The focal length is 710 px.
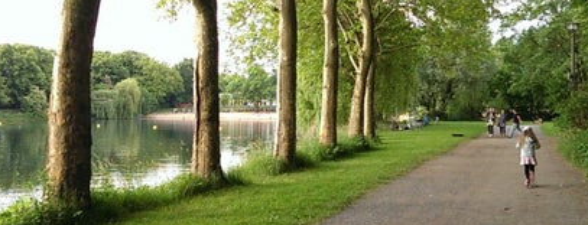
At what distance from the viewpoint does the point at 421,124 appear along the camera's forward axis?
50.9m

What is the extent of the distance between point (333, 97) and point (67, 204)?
1548 centimetres

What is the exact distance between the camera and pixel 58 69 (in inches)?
371

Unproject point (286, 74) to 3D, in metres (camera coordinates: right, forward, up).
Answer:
(-0.19, 18.36, 0.99)

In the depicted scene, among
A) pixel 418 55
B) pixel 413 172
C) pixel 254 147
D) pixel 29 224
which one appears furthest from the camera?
pixel 418 55

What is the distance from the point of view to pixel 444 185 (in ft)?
45.9

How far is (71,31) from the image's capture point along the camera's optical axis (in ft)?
30.7

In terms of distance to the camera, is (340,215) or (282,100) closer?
(340,215)

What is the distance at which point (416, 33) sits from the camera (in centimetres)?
3505

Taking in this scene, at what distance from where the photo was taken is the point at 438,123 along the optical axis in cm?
6014

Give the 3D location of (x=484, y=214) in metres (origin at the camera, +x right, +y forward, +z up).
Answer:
(2.71, 10.12, -1.45)

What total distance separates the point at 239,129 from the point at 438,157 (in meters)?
52.4

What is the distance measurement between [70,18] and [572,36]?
2890cm

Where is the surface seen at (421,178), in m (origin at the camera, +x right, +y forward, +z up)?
(2.76, 15.46, -1.43)

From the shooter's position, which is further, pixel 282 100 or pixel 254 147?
pixel 254 147

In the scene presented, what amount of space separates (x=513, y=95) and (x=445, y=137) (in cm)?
3291

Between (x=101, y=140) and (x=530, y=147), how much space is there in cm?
3521

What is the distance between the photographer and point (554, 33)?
4414cm

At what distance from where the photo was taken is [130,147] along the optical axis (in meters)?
38.2

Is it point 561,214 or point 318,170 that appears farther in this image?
point 318,170

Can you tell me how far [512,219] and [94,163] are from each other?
13.8 metres

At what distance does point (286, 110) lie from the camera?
723 inches

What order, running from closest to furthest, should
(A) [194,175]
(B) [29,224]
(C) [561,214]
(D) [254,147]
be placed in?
(B) [29,224]
(C) [561,214]
(A) [194,175]
(D) [254,147]
